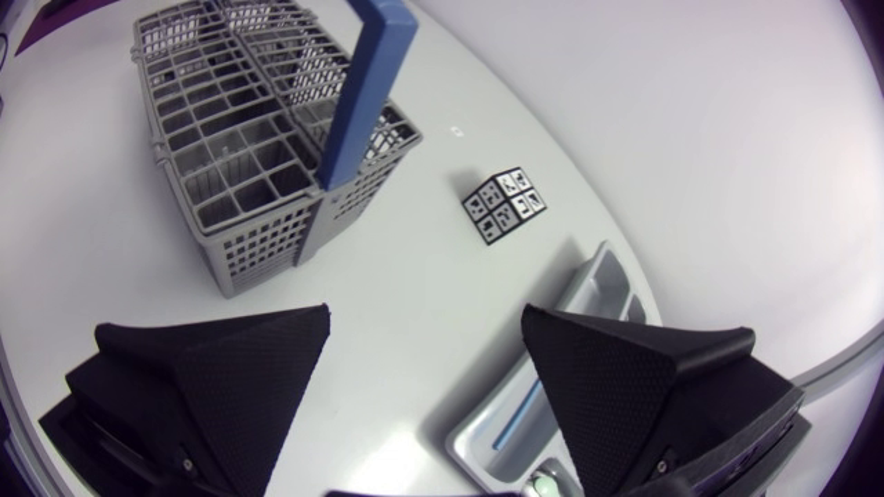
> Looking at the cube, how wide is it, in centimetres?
8.1 cm
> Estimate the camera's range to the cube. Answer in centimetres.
32.1 cm
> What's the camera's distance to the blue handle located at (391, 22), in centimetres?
8.3 cm
